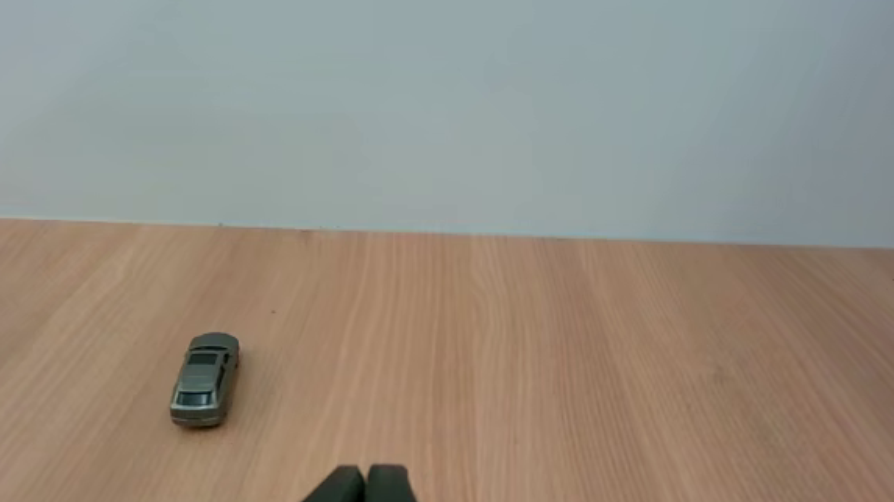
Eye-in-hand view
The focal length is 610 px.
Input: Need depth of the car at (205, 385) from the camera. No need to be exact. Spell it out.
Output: twelve inches
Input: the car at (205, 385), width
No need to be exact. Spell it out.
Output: one inch
